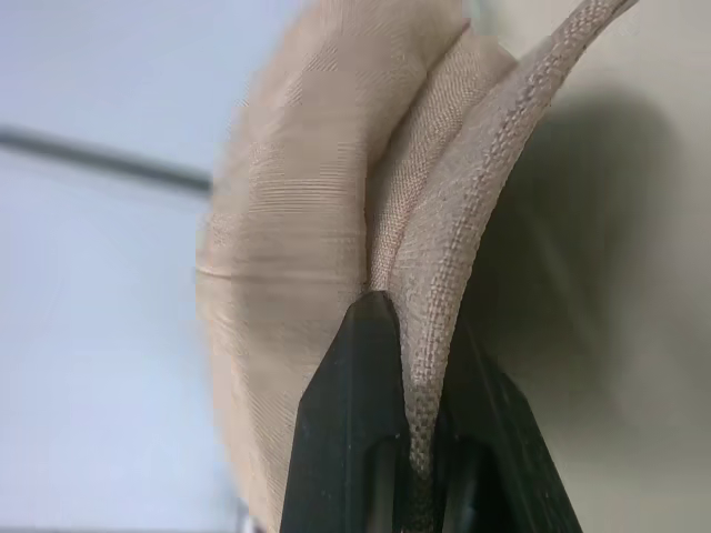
The cap @ (334, 189) lies at roughly 108mm from the camera.
Between the spot at pixel (350, 241) and the cap @ (334, 189), the distance is 14mm.
In terms of distance to the camera, between the spot at pixel (458, 232) and the spot at pixel (404, 53) the larger belongs to the spot at pixel (404, 53).
The spot at pixel (416, 509) has a depth from the camera of 62mm.
